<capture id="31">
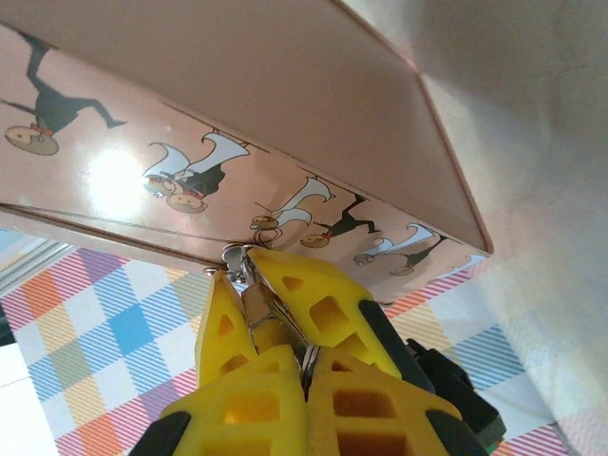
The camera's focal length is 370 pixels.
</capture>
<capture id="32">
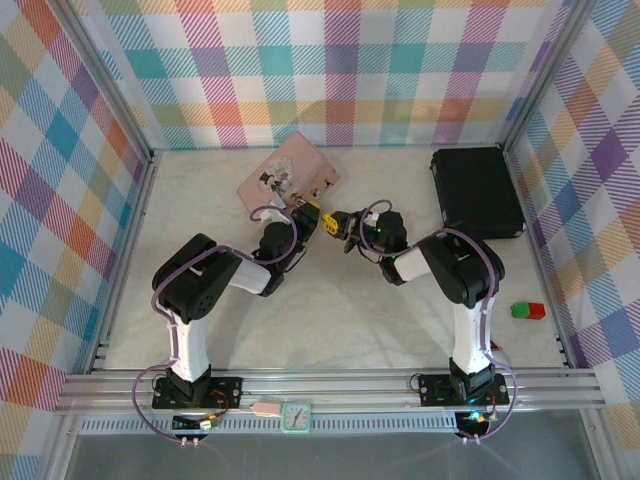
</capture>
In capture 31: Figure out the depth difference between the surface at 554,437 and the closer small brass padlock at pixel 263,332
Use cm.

50.7 centimetres

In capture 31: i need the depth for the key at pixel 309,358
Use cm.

8.3 centimetres

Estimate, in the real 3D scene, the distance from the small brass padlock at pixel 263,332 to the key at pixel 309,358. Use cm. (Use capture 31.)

2.0 centimetres

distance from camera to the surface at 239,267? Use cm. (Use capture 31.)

12.8 centimetres

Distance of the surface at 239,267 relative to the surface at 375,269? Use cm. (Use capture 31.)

6.0 centimetres

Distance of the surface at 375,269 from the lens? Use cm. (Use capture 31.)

15.6 centimetres

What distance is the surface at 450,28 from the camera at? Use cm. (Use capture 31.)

20.4 centimetres

